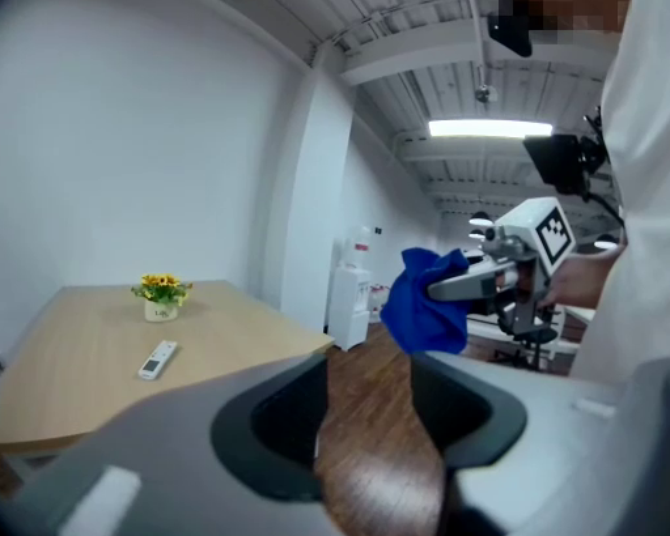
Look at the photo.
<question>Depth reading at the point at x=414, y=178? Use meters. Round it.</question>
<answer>3.0 meters</answer>
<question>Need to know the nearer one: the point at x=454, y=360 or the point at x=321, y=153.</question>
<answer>the point at x=454, y=360</answer>
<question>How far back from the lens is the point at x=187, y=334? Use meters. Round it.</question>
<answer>0.6 meters</answer>
